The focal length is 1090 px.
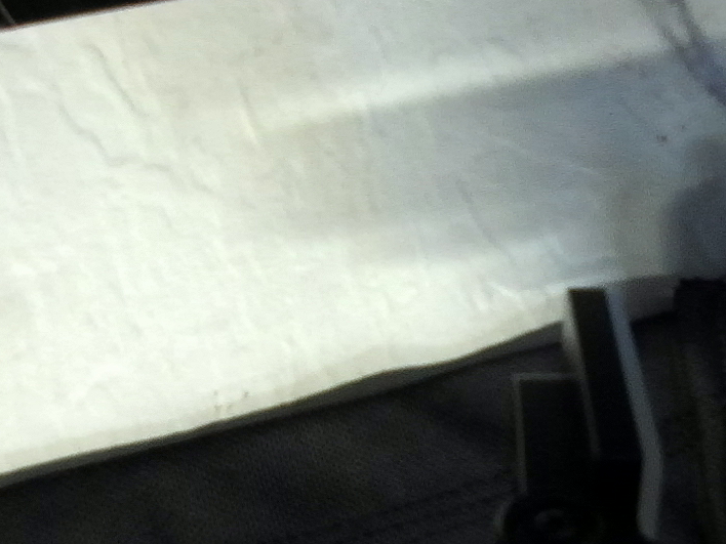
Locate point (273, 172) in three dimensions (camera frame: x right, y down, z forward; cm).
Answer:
(-1.3, -1.5, 16.9)

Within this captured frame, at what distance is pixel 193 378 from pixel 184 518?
0.021 metres

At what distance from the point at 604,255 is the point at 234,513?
0.072 m

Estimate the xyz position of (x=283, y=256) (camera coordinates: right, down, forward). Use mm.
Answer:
(-12, -2, 170)

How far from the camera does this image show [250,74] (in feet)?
0.554

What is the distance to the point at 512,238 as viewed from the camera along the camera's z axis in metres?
0.175

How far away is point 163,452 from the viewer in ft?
0.545

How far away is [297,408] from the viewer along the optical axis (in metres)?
0.169

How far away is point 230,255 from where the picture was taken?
6.63 inches

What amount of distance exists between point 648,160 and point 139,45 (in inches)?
3.26

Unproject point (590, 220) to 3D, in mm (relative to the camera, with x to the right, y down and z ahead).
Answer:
(38, -8, 177)

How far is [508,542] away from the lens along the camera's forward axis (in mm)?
100

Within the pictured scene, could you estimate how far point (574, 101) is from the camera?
0.176 meters

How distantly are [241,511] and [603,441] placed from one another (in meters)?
0.075

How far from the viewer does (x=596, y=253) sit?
177mm

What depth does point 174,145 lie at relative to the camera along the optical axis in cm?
16.7

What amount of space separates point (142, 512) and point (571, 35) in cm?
10.1

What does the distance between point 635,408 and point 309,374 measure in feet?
0.223
